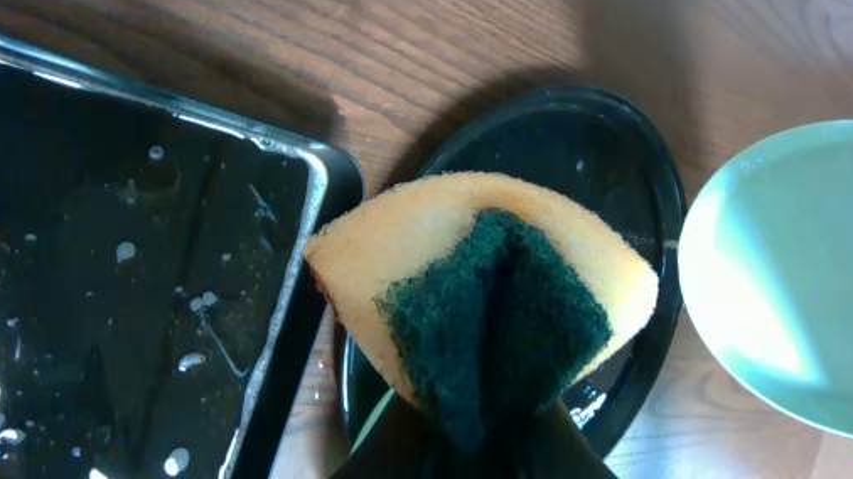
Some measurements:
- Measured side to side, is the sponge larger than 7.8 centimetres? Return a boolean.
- False
